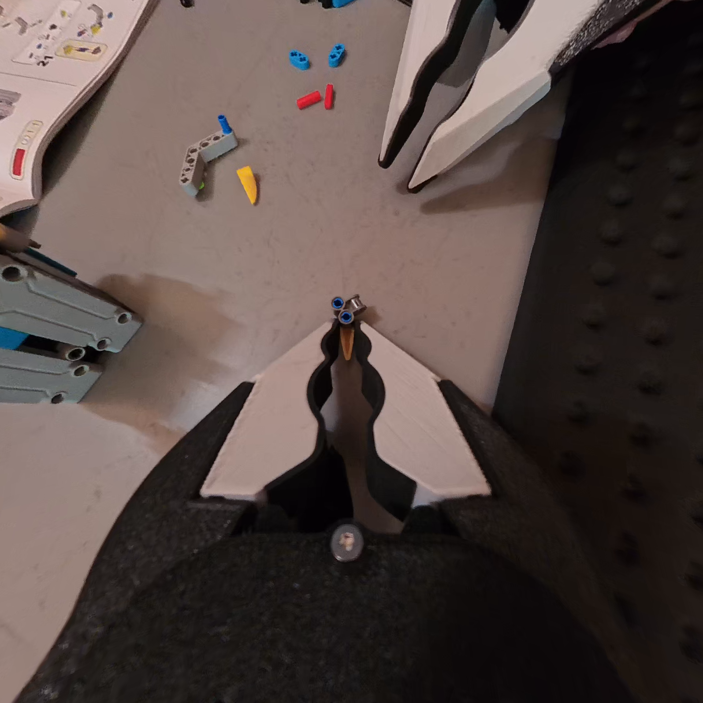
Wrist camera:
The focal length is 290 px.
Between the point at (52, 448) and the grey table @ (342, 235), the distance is 18.9 centimeters.
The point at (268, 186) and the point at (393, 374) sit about 14.9 centimeters from each other.
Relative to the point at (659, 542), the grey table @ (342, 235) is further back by 6.0 centimeters.
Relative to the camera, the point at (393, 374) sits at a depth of 9.9 centimeters.
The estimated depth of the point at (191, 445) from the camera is 7.3 centimeters.
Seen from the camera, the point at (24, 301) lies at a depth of 11.2 centimeters.
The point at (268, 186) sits 17.9 centimeters from the camera.
